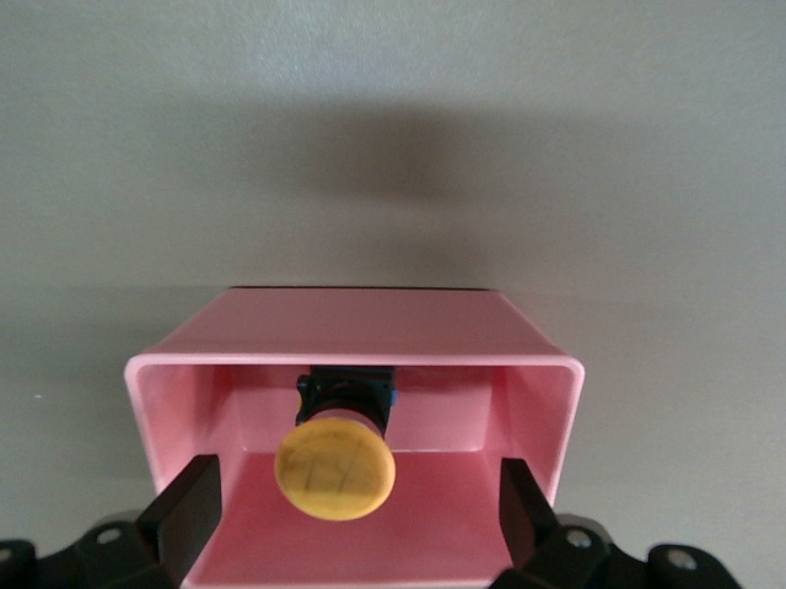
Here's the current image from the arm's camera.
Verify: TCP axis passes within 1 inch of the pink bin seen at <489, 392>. no
